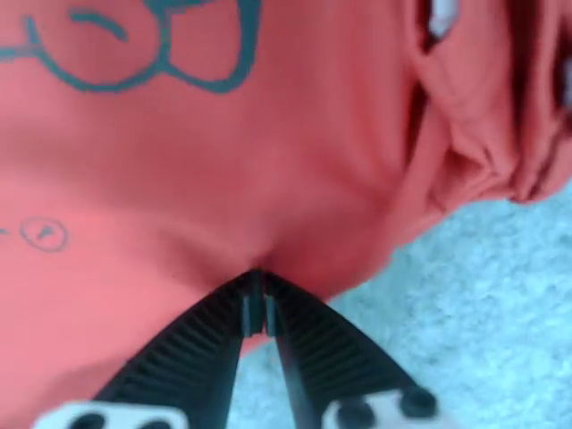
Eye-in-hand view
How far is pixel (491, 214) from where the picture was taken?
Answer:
12 cm.
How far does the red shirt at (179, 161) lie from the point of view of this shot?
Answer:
10 cm.
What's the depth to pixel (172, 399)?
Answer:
8 cm.
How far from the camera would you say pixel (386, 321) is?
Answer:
14 cm.
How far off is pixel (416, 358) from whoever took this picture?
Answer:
15 cm.
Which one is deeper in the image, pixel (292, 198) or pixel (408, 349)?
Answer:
Pixel (408, 349).
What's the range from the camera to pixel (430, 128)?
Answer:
10 cm.
